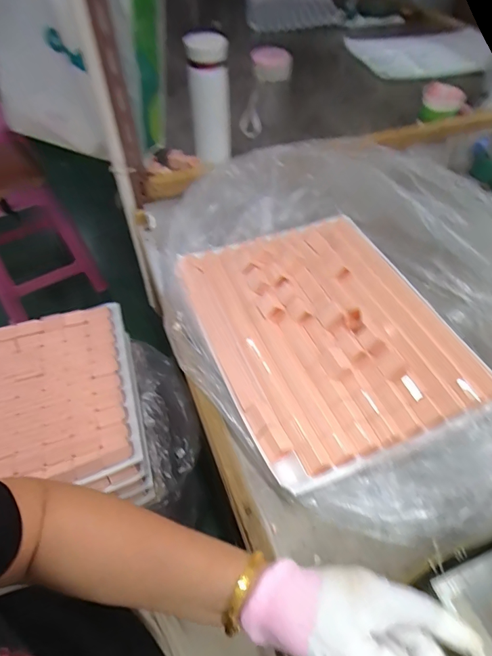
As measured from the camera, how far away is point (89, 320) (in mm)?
710

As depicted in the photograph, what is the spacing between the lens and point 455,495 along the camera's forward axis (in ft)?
1.368

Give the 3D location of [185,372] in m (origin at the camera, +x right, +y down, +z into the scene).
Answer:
(-0.076, 0.055, 0.504)

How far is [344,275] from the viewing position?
1.897 feet

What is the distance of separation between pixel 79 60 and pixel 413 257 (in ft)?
2.053

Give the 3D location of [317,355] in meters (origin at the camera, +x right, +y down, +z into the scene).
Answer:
(0.087, 0.033, 0.491)

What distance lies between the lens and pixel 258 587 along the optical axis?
27.6 centimetres

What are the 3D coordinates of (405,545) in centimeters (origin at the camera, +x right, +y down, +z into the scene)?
(16.0, 21.8, 40.0)

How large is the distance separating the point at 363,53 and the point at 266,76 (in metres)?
0.725

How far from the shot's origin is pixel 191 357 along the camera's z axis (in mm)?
514

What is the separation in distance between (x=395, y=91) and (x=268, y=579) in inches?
45.52

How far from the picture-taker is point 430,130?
0.880 metres

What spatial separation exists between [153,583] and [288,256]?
0.444 meters

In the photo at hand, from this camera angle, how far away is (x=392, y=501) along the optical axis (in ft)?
1.340

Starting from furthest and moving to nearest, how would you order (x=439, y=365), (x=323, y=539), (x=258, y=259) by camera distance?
1. (x=258, y=259)
2. (x=439, y=365)
3. (x=323, y=539)

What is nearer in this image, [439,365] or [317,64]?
[439,365]

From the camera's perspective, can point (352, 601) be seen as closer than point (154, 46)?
Yes

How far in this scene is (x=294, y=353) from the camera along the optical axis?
0.496m

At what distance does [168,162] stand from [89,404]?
505mm

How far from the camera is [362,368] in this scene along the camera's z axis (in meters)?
0.475

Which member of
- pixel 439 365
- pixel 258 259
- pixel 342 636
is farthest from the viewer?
pixel 258 259

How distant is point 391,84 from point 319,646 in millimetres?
1198
